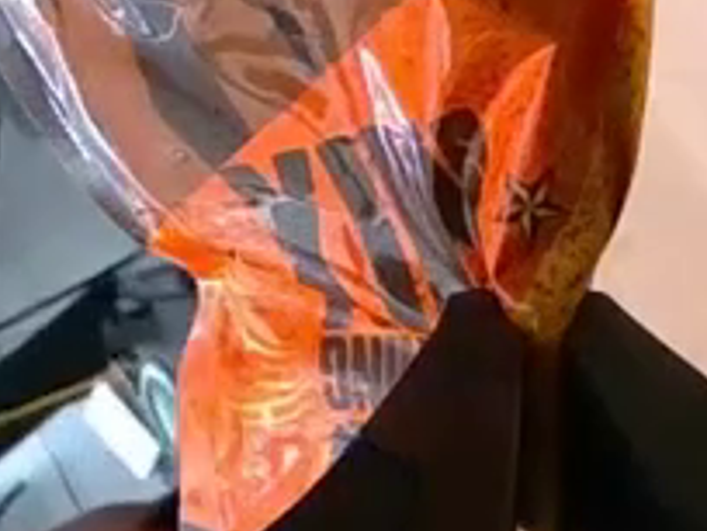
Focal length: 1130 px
How far is it from the spot at pixel (514, 237) over to the spot at pixel (206, 498)?
(a) 9.2 cm
(b) 14.8 cm
(c) 5.8 cm
(d) 3.6 cm
c
Tell me the distance from the viewpoint to the spot at pixel (583, 456).
(a) 14.9 cm
(b) 5.2 cm
(c) 25.4 cm
(d) 8.8 cm
d
In this picture, how far from the camera is the spot at pixel (424, 244)?
(a) 3.6 cm
(b) 11.1 cm
(c) 6.3 cm
b
Say the depth of the spot at pixel (514, 237).
(a) 21.0 cm
(b) 10.0 cm
(c) 44.3 cm
b
Need depth of the spot at pixel (545, 352) from the camera.
(a) 18.6 cm
(b) 9.0 cm
(c) 4.4 cm
(d) 38.3 cm
b
How far back from the lens is the spot at pixel (220, 57)?
(a) 7.4 cm
(b) 12.3 cm
(c) 4.4 cm
b
